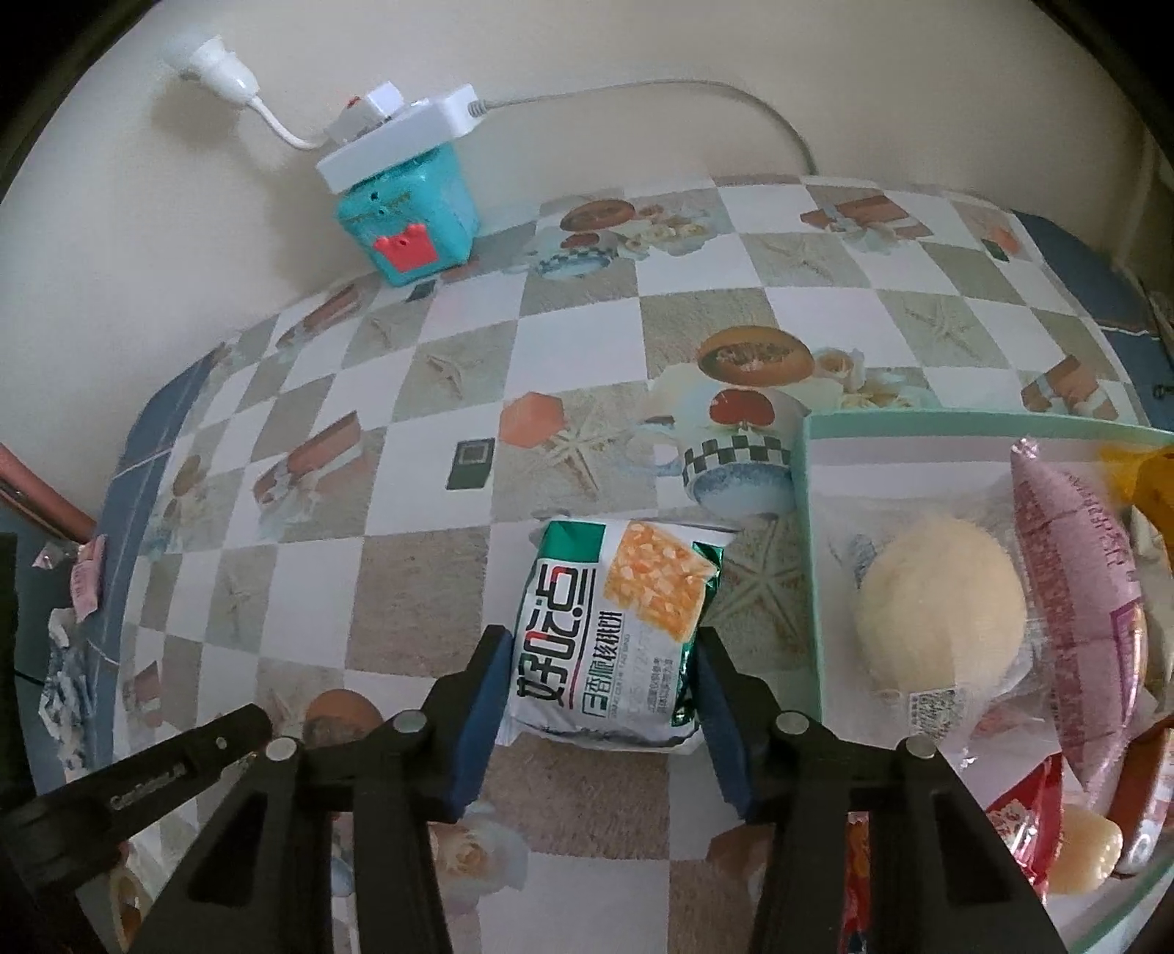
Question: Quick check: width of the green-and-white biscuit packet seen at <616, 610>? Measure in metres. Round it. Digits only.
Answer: 0.05

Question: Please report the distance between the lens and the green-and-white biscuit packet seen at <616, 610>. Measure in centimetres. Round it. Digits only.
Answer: 12

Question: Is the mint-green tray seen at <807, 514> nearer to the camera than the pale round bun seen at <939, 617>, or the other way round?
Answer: pale round bun

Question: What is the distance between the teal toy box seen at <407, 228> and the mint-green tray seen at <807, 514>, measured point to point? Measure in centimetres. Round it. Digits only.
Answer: 29

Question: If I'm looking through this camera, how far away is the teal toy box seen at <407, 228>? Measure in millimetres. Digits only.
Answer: 237

